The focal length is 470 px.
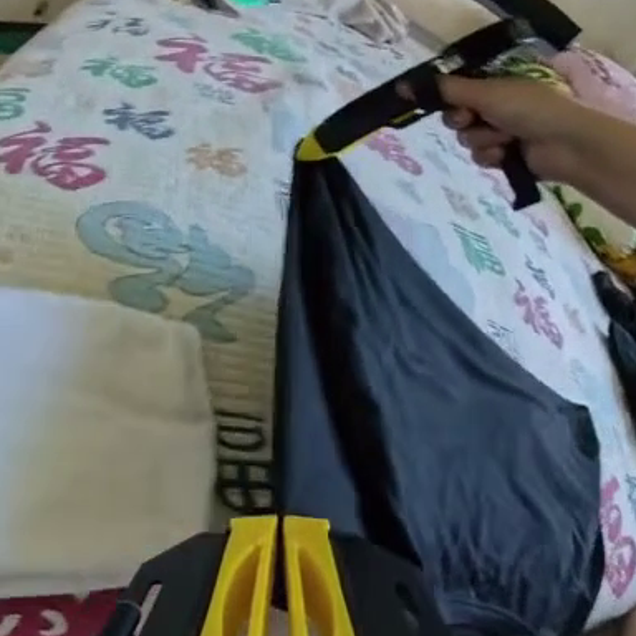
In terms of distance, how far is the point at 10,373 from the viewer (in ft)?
0.772

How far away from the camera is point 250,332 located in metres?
0.398

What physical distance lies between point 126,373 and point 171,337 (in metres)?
0.052

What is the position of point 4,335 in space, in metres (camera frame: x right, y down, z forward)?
(-0.184, -0.004, 0.247)

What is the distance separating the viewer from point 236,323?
1.298ft

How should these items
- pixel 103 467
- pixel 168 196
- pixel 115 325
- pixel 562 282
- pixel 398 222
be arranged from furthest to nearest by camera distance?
pixel 562 282
pixel 398 222
pixel 168 196
pixel 115 325
pixel 103 467

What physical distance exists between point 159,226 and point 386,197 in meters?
0.388

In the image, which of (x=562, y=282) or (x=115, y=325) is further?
(x=562, y=282)

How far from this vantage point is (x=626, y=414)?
82.1 cm

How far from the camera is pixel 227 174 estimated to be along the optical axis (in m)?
0.538

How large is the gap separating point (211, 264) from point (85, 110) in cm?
28.3

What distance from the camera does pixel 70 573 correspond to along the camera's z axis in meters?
0.184

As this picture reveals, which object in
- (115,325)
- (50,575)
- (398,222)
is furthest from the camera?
(398,222)

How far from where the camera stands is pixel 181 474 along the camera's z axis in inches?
9.96

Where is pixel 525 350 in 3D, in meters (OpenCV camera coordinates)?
(0.311, 0.031, 0.683)

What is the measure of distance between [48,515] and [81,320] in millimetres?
133

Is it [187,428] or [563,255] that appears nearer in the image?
[187,428]

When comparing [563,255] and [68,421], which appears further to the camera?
[563,255]

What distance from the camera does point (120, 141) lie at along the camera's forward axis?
1.630 ft

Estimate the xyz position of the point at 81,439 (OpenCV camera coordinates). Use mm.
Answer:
(-131, 60, 234)

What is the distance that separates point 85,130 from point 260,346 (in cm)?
33.1

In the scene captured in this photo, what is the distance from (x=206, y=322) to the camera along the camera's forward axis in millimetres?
381

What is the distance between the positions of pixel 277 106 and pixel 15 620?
2.430ft
